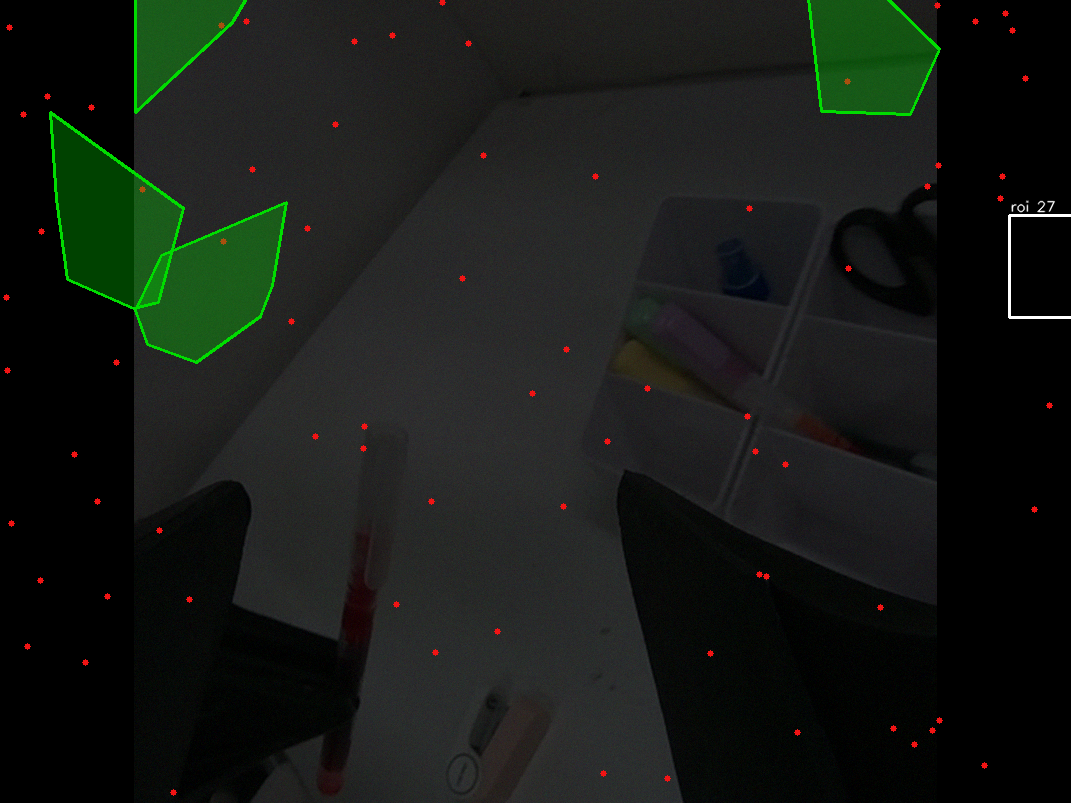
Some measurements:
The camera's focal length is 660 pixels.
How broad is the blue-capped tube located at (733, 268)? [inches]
0.8

